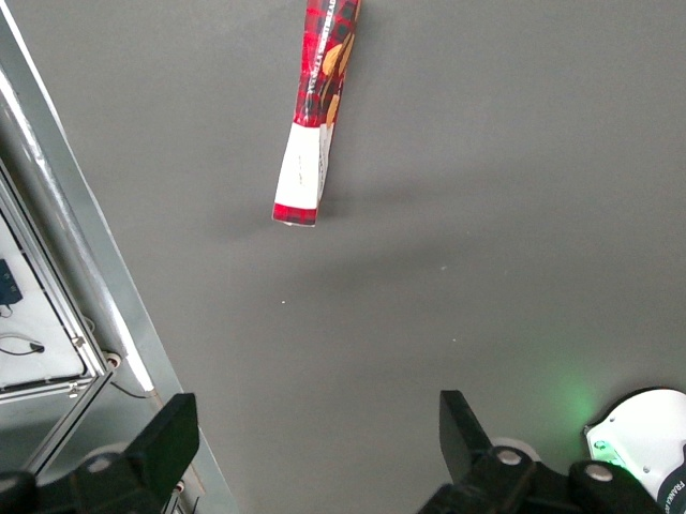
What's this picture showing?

A wrist camera view of a red plaid package on a grey surface, with black gripper fingers at the bottom and metal framing on the left.

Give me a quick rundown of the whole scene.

A red plaid package with a white panel and cookie-like pictures sits on a plain grey surface near the top. Metal framing and a few cables run along the left side, and two black gripper fingers reach in from the bottom. A white device with a green glow beside it is at the lower right.

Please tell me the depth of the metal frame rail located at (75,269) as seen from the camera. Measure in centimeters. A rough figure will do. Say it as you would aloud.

One hundred thirty-six centimetres.

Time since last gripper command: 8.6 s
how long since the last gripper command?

It's been 8.6 s since the last gripper command.

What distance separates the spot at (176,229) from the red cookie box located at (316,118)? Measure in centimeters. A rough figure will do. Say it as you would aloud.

Twenty-four centimetres.

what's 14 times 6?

It's 84

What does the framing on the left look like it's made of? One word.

Metal

